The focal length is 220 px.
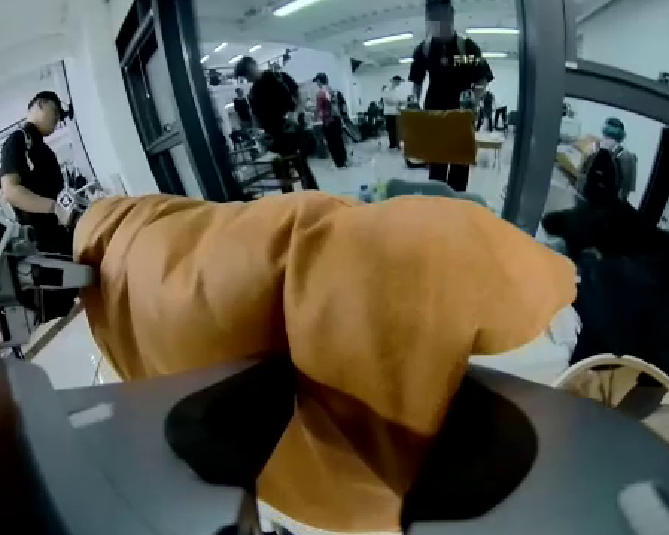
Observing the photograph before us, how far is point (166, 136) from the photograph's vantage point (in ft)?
4.195

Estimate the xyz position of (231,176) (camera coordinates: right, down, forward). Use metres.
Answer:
(-0.722, -0.619, 1.426)

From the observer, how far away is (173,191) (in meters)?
1.885

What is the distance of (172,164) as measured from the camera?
1.781 meters

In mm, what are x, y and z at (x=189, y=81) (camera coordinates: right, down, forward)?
(-896, -1092, 975)

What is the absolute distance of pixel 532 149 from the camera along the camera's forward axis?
0.409m

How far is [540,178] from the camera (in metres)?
0.435

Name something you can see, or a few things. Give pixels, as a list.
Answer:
- fabric [353,382]
- glass partition [450,60]

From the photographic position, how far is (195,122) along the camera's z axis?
111.9cm

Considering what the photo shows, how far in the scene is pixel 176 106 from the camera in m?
0.998

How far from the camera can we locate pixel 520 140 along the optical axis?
0.506m
